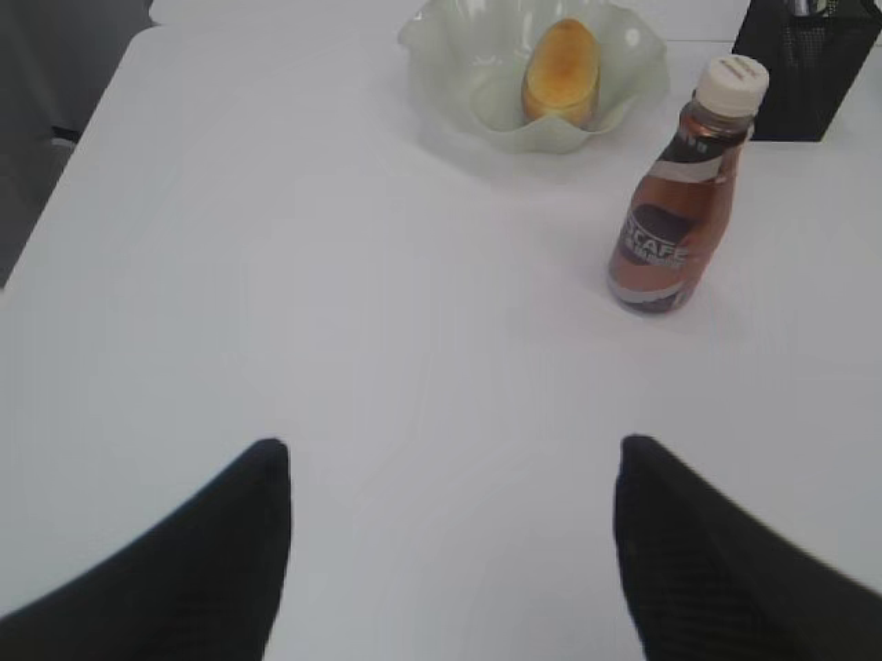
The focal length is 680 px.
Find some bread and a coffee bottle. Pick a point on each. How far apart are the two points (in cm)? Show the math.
Bread: pixel (561, 70), depth ≈ 49.9 cm
Coffee bottle: pixel (682, 193), depth ≈ 36.6 cm
Offset in the image plane ≈ 12.0 cm
Depth offset = 49.9 - 36.6 = 13.3 cm
Distance = sqrt(offset in the image plane^2 + depth offset^2) = sqrt(12.0^2 + 13.3^2) = 17.9 cm
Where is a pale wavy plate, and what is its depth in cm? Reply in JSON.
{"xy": [441, 57], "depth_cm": 55.3}
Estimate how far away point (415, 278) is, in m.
0.448
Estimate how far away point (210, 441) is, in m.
0.372
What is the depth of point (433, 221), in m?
0.484
